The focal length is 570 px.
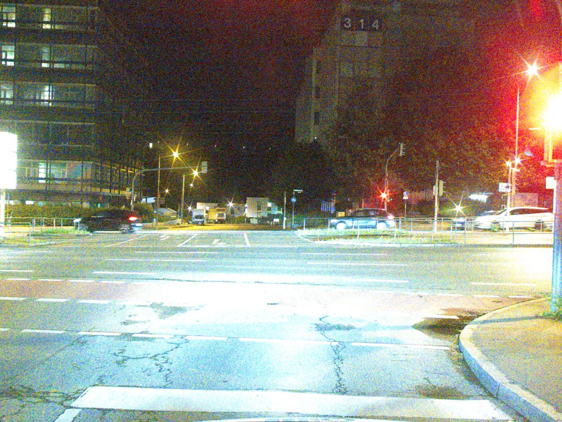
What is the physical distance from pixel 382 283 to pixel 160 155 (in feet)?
191

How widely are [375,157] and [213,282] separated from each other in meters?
40.7

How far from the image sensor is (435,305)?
994cm

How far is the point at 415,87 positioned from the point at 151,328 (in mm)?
50591

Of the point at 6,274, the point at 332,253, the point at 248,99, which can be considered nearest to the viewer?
the point at 6,274

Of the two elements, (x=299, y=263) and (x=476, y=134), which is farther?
(x=476, y=134)

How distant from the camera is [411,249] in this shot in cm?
2170

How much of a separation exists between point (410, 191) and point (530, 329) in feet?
184

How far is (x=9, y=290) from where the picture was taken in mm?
10387

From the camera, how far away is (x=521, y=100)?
49003 millimetres

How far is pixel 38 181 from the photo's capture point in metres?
58.9

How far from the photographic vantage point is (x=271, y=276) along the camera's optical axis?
1350 cm

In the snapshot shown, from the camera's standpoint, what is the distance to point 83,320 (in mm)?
7804

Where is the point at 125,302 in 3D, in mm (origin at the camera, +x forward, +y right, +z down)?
(9246, -2527, 1426)

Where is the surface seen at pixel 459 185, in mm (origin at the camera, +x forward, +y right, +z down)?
(58324, 18372, -2493)

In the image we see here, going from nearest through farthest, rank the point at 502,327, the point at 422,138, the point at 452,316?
1. the point at 502,327
2. the point at 452,316
3. the point at 422,138

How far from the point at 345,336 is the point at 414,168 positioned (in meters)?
48.2

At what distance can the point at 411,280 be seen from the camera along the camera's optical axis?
13414mm

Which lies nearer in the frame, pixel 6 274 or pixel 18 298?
pixel 18 298

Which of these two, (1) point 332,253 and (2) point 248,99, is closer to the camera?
(1) point 332,253

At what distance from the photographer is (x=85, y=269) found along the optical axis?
14386 mm

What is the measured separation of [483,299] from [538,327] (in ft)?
10.3

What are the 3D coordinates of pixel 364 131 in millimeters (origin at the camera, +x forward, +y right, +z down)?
(53404, 7850, -7118)
